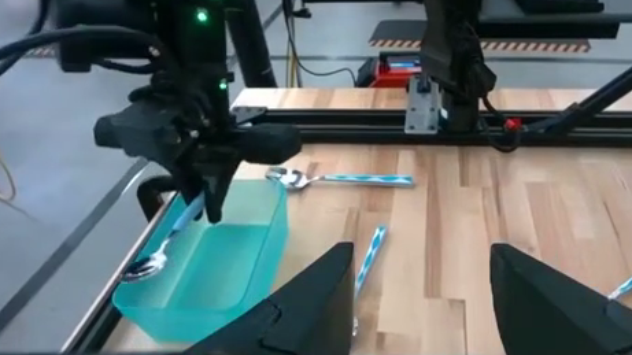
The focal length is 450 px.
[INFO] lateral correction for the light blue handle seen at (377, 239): left
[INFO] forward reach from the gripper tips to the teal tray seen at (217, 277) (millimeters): 336
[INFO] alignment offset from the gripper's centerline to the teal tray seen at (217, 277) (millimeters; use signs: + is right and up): (-199, -214)
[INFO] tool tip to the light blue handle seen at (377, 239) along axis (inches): 14.7
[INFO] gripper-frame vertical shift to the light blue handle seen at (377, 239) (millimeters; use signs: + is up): -185
